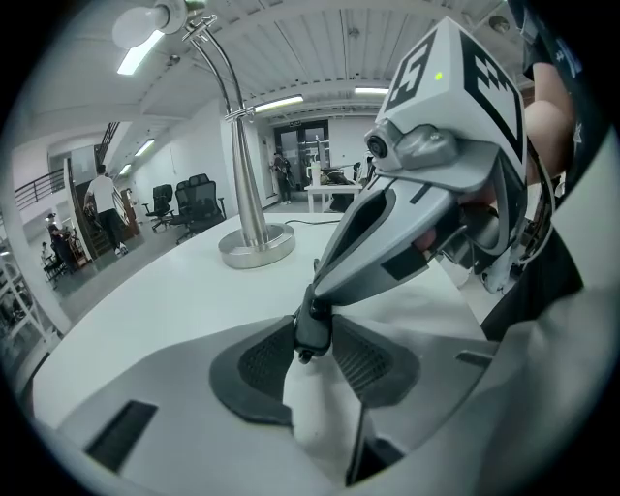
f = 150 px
Does pixel [272, 286] lie farther from the camera than pixel [370, 301]? (yes/no) Answer: Yes
Pick the nearer of pixel [446, 245] and pixel [216, 173]. Answer: Pixel [446, 245]
Check whether pixel [351, 260] lies at a greater depth than pixel [303, 131]. (yes/no) Answer: No
From this vantage point, how far off is pixel [402, 280]? Answer: Approximately 3.7 inches
How far off is pixel [303, 131] from pixel [351, 260]? Answer: Approximately 199.1 inches
